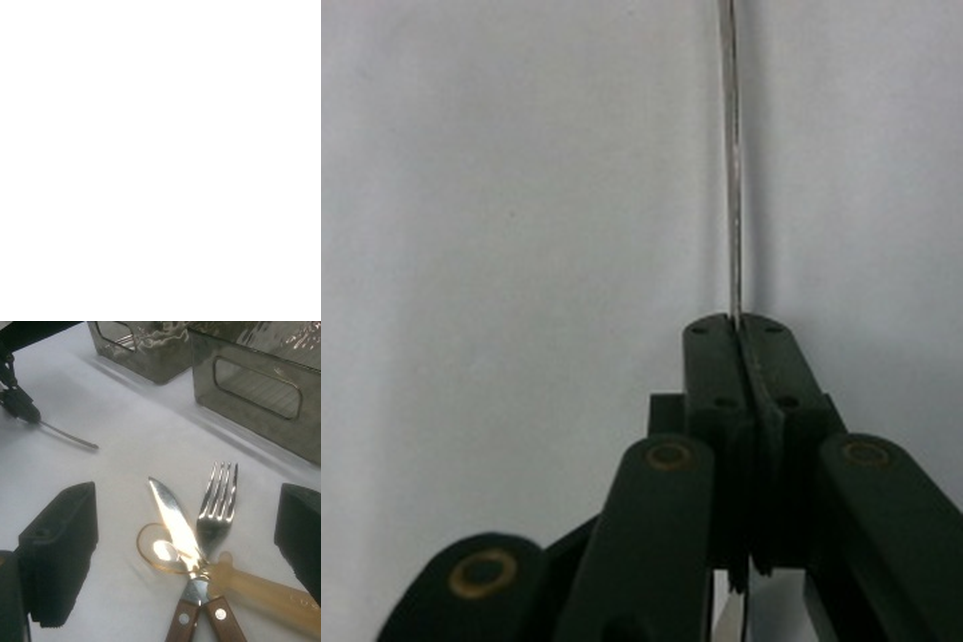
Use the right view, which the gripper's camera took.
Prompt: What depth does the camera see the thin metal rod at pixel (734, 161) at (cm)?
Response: 11 cm

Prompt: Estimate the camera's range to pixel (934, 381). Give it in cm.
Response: 10 cm

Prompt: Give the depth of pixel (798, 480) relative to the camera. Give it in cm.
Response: 7 cm

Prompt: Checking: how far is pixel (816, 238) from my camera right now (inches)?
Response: 4 in

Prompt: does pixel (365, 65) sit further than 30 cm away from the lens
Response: no

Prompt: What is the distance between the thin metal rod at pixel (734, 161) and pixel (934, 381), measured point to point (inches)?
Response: 2 in

